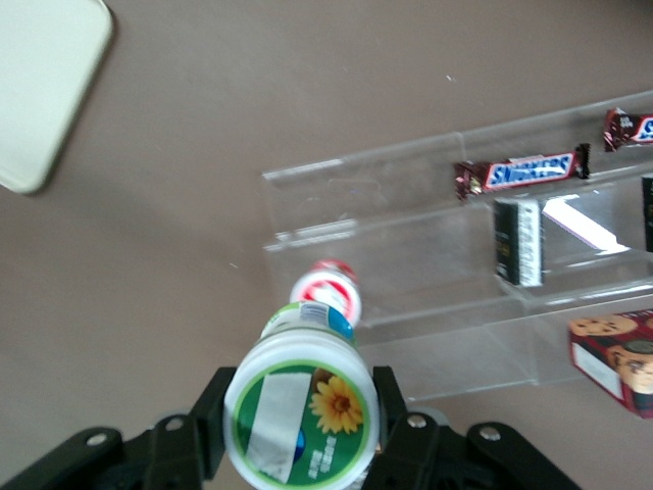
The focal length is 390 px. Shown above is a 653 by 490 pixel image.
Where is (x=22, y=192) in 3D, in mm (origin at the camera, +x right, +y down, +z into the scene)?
(-400, -69, 505)

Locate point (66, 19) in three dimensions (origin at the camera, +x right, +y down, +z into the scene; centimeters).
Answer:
(-32.6, -27.9, 48.1)

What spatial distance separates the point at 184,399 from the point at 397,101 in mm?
477

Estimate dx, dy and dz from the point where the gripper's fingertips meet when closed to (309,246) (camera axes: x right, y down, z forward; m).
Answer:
(-0.017, -0.052, 0.337)

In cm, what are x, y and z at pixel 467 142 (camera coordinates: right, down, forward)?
(16.2, -12.3, 46.6)

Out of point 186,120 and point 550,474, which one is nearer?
point 550,474

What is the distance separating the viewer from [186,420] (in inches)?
4.23

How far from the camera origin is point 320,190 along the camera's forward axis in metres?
0.485

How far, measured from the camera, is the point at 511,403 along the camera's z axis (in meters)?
0.500

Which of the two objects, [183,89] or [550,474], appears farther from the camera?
[183,89]

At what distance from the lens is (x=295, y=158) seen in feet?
1.586

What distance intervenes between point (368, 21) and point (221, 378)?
0.455 metres

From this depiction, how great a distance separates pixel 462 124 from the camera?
18.28 inches

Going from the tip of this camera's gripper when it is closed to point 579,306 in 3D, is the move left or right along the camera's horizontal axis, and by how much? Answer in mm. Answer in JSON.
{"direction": "right", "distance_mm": 221}

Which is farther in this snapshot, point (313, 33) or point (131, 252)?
point (131, 252)

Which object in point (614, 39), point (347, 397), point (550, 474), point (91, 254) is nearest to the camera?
point (550, 474)

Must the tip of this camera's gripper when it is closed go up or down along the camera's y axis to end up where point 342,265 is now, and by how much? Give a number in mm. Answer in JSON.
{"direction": "up", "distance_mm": 33}

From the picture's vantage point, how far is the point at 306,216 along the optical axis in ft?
1.609

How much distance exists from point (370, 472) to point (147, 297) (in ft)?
1.662

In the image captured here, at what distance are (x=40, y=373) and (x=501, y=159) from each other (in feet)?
2.211

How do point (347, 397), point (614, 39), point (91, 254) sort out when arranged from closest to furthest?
1. point (347, 397)
2. point (614, 39)
3. point (91, 254)

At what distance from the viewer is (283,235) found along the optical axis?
0.496 meters

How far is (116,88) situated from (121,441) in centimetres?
50.5

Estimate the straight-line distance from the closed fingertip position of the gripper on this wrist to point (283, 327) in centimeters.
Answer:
2.3

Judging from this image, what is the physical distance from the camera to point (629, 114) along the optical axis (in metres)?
0.407

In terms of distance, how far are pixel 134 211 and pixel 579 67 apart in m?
0.567

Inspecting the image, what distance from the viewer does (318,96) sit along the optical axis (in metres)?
0.473
